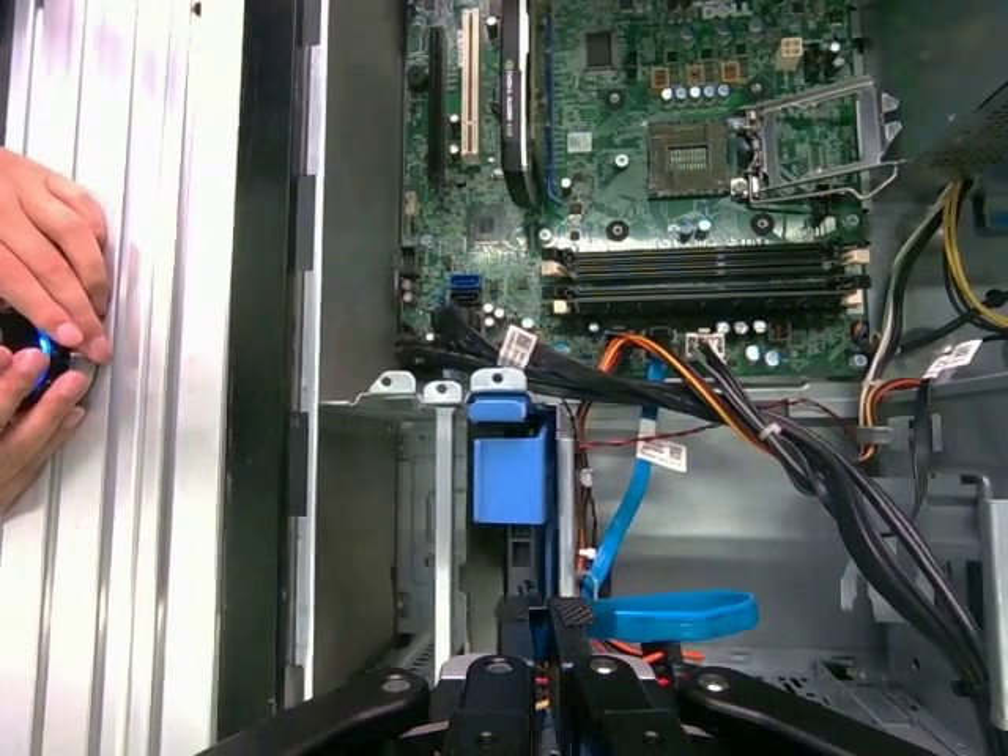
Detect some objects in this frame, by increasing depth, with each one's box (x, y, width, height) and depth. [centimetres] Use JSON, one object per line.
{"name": "blue plastic latch", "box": [589, 591, 170, 52], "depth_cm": 16.7}
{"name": "blue plastic latch", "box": [468, 394, 80, 132], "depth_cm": 19.5}
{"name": "metal CPU socket bracket", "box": [732, 76, 170, 129], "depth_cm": 32.6}
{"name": "green motherboard", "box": [400, 0, 468, 380], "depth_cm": 34.5}

